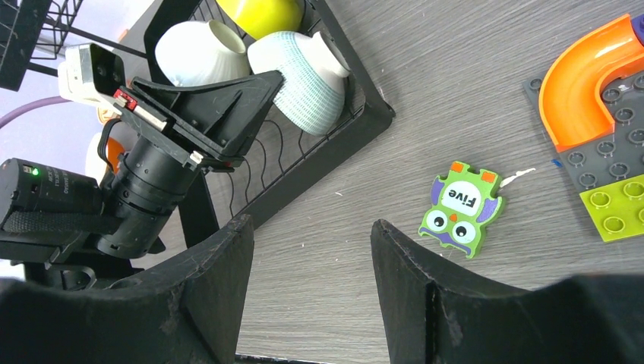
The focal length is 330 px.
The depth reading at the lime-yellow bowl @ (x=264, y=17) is three hundred thirty-eight millimetres.
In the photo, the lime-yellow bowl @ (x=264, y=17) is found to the left of the gripper.
